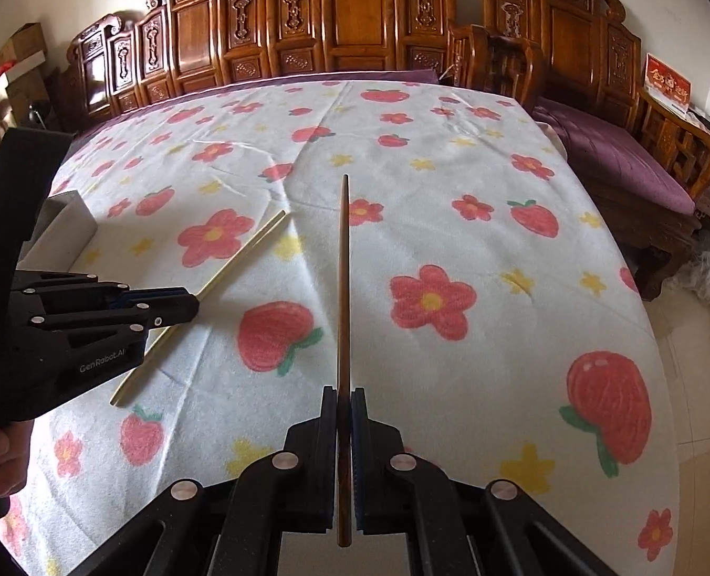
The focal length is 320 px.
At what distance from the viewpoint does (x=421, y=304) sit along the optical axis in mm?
197

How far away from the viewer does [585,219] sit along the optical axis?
25.7 cm

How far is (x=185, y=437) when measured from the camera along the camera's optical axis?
14.5 cm

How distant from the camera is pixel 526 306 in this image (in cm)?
19.3

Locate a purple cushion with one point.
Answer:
(623, 164)

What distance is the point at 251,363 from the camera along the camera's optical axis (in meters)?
0.17

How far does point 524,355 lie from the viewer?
0.561ft

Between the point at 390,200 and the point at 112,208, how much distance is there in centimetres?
32.8

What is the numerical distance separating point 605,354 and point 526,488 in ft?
0.36

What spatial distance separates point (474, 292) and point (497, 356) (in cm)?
4.7

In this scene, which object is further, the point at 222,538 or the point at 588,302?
the point at 588,302

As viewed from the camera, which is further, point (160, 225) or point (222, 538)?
point (160, 225)

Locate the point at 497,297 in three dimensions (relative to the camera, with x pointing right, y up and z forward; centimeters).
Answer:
(9.3, -0.5, 19.8)

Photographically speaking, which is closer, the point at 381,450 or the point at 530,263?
the point at 381,450

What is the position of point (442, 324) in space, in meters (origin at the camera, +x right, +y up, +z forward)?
(0.052, -0.021, 0.186)

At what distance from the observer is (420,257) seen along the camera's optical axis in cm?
22.1

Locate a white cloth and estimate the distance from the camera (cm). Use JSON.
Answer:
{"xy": [450, 216], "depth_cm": 25.0}

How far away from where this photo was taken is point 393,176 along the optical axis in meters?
0.29

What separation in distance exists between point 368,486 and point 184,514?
0.150ft
